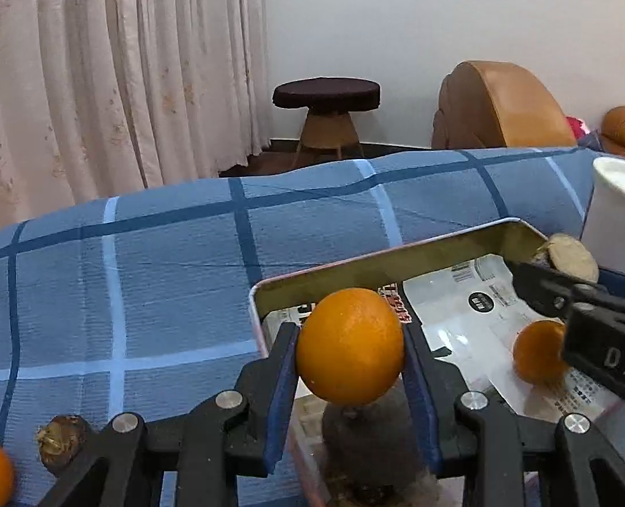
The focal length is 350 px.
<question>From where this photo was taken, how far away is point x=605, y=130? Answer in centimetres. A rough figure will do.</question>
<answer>167 centimetres.</answer>
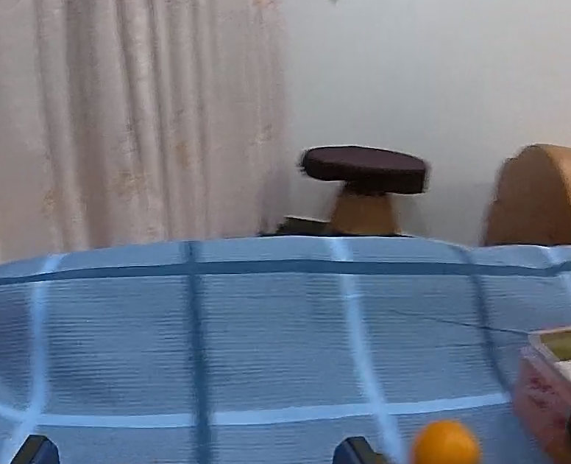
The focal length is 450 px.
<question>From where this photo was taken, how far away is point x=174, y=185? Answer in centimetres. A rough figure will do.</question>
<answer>159 centimetres.</answer>
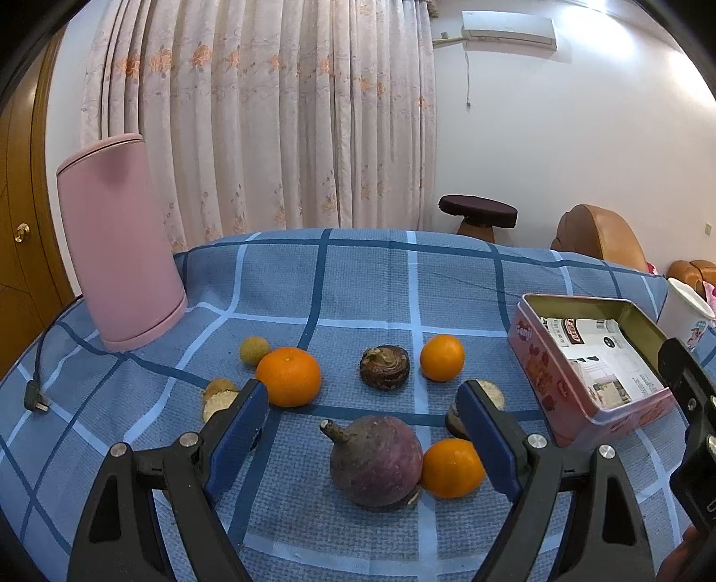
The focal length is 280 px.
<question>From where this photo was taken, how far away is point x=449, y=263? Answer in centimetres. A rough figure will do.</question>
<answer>30 centimetres.</answer>
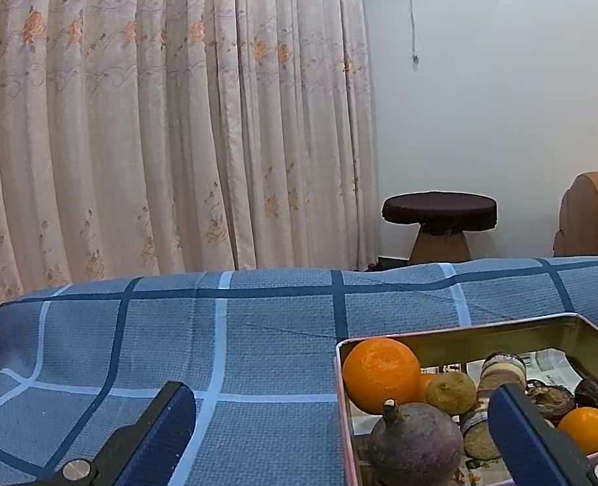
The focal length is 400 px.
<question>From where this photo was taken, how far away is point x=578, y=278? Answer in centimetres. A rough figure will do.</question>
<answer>32 centimetres.</answer>
